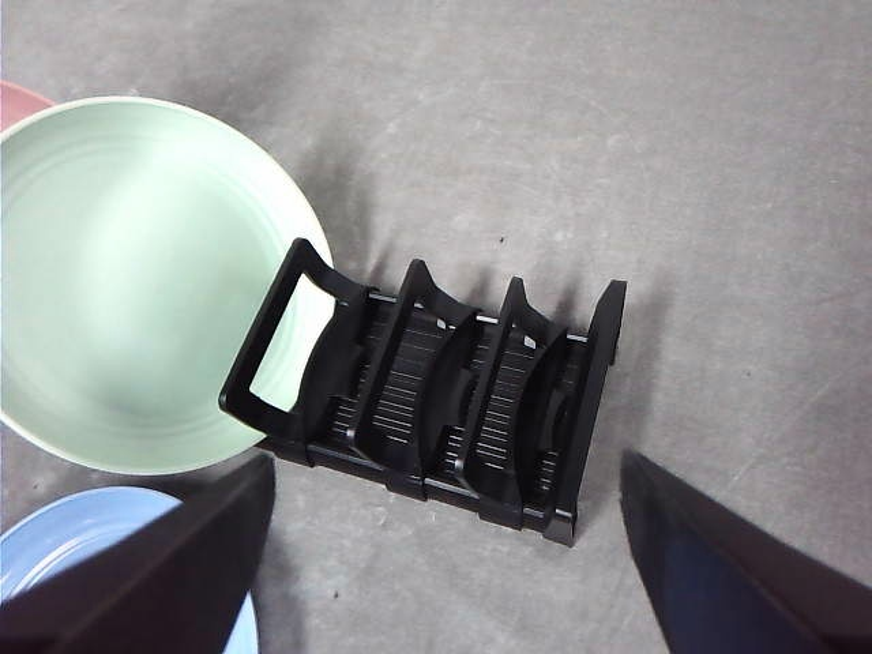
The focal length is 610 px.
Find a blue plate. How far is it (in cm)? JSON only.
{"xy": [83, 523], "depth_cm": 36.8}
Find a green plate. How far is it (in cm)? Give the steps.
Position in the image: (153, 224)
Opposite edges: (164, 102), (164, 472)
Apparent span = 472 - 102 = 370 px
Real span: about 19.5 cm
Distance from the camera = focal length * real span / apparent span = 610 * 19.5 / 370 = 32.1 cm
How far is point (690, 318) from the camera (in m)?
0.365
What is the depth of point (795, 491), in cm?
31.4
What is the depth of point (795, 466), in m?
0.320
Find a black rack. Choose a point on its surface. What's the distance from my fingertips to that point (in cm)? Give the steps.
Where the fingertips would meet: at (451, 472), depth: about 12.3 cm
Black rack: at (431, 398), depth: about 34.4 cm
Forward = object depth - fingertip depth = 34.4 - 12.3 = 22.1 cm
Right of the fingertips: about -1.0 cm
Down from the fingertips: about 1.2 cm
Total distance = sqrt(forward^2 + right^2 + down^2) = sqrt(22.1^2 + (-1.0)^2 + 1.2^2) = 22.2 cm
